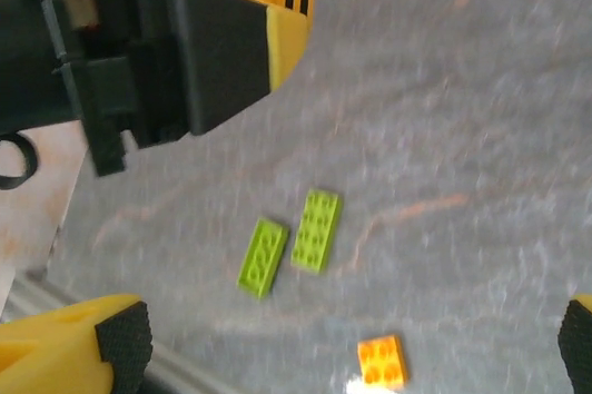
Relative to the end effector, the small orange brick near (382, 361) falls on the right.
The up/down offset of the small orange brick near (382, 361) from the tool axis, in the end effector's frame, is 0.199m down.
The remaining forward travel before the fingers are even with the small orange brick near (382, 361) is 0.145m.
